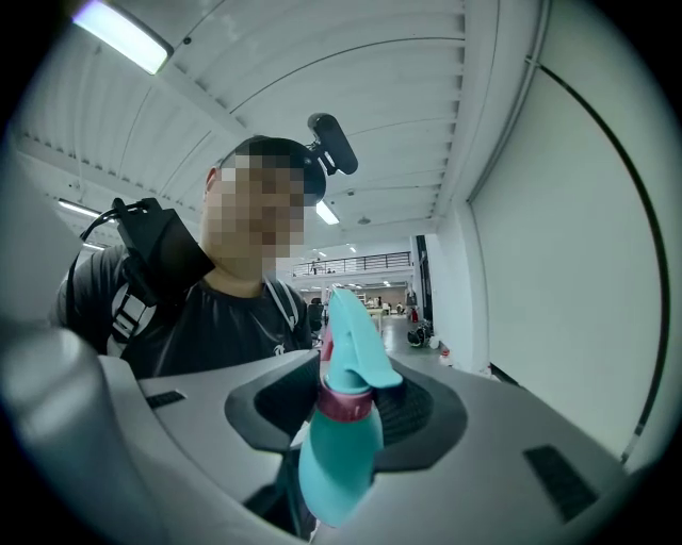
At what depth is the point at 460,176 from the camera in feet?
4.610

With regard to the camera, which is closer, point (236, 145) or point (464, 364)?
point (236, 145)

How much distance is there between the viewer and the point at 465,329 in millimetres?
1832

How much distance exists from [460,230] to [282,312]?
228.7cm

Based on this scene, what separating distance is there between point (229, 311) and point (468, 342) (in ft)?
8.135

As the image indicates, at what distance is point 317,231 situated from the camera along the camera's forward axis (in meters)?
3.659

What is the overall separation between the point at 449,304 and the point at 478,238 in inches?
52.58

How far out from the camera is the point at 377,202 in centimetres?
248.4

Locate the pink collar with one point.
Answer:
[343,405]

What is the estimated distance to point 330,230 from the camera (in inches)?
141.53

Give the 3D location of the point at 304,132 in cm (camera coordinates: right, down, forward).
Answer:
(-40.0, -136.3, 124.2)

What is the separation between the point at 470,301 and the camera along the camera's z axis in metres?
1.697

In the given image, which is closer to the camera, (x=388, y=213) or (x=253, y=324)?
(x=253, y=324)

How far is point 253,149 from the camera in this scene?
18.9 cm

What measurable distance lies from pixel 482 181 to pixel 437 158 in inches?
22.83

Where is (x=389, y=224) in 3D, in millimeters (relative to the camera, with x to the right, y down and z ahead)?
(912, -1002, 3180)

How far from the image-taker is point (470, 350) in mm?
1621

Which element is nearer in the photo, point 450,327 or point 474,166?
point 474,166
